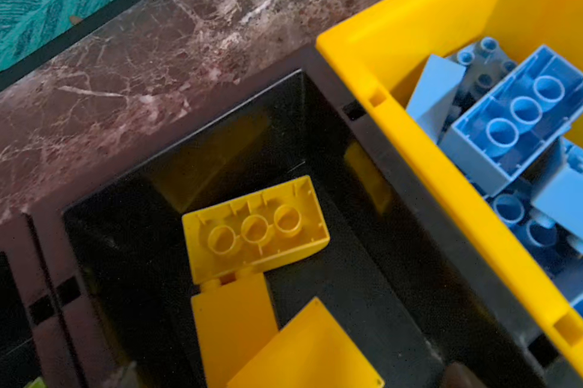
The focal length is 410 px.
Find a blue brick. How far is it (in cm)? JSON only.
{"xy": [534, 104], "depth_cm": 17.7}
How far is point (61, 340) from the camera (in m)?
0.122
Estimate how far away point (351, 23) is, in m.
0.164
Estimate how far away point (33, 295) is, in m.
0.129
